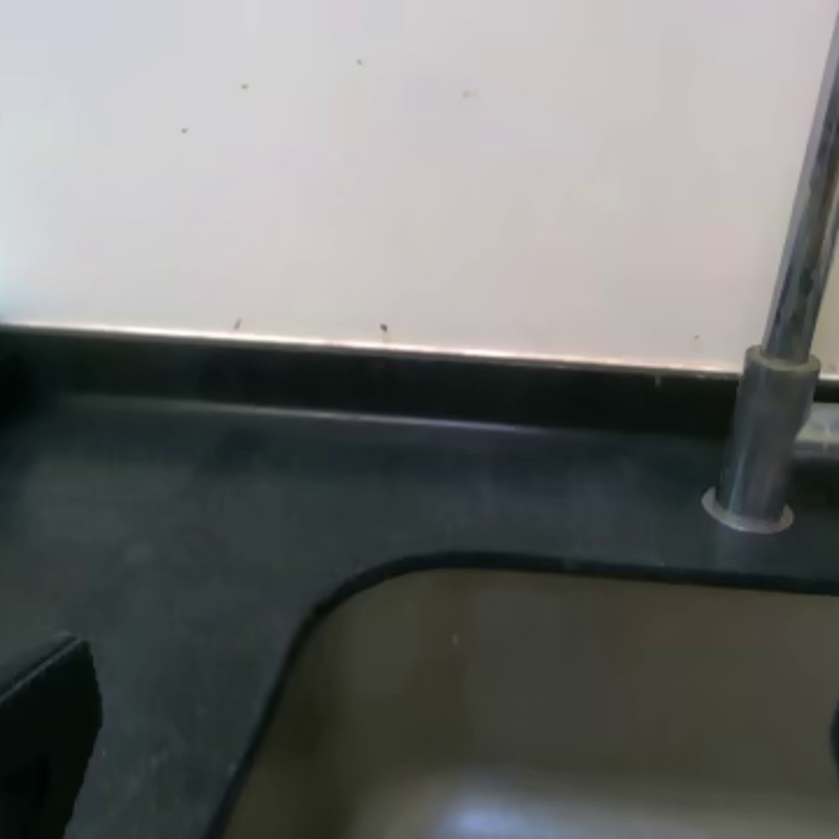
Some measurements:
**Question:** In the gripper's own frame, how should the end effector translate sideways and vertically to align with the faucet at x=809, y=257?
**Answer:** right: 15.2cm / down: 2.5cm

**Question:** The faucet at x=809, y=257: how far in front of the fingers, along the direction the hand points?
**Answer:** 28.1cm

